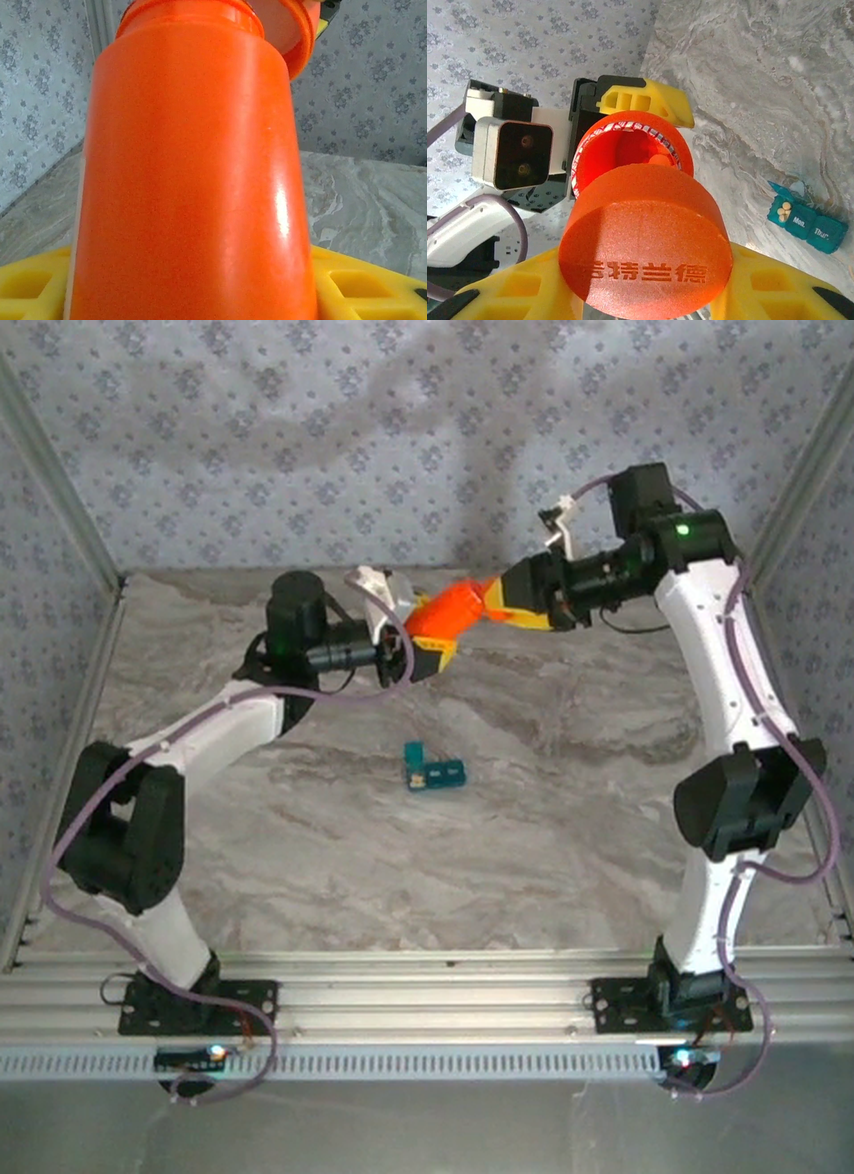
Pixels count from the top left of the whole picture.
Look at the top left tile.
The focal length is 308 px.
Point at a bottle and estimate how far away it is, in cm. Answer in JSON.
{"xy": [191, 173], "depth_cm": 5.2}
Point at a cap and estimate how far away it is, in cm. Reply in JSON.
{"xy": [281, 14], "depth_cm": 9.7}
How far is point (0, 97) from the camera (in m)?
0.48
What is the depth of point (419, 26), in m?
0.54
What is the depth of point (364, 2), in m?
0.55
